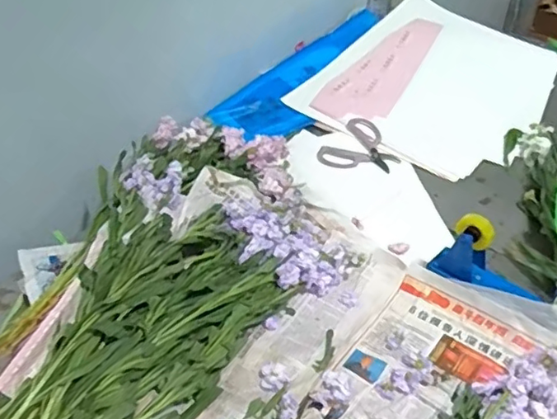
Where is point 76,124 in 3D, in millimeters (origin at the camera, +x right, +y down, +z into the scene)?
(-338, -143, 967)

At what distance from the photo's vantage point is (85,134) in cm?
101.0

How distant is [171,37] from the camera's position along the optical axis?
1.073m

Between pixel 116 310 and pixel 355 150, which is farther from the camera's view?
pixel 355 150

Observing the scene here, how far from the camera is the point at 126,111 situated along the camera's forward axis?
1077 mm

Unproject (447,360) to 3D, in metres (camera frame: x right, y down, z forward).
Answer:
(0.238, 0.213, 0.818)

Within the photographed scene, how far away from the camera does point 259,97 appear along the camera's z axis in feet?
4.405

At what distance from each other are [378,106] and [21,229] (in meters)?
0.781

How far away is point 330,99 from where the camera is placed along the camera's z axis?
131.8 cm

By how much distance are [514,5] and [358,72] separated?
153.9cm

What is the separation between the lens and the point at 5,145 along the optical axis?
0.859m

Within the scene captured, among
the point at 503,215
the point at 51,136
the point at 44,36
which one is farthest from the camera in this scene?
the point at 503,215

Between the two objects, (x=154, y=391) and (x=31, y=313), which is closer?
(x=154, y=391)

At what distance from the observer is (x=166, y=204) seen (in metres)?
0.959

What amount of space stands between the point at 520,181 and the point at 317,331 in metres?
0.538

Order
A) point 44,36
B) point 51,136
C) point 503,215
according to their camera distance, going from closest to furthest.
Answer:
point 44,36 < point 51,136 < point 503,215

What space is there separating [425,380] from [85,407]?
447 millimetres

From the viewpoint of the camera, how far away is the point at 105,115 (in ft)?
3.365

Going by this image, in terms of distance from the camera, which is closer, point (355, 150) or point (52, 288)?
point (52, 288)

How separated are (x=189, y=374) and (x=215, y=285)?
0.160 metres

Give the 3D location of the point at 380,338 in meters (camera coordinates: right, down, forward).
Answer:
(0.149, 0.188, 0.845)

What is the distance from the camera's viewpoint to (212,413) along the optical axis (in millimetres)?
747

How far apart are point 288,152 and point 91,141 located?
0.394m
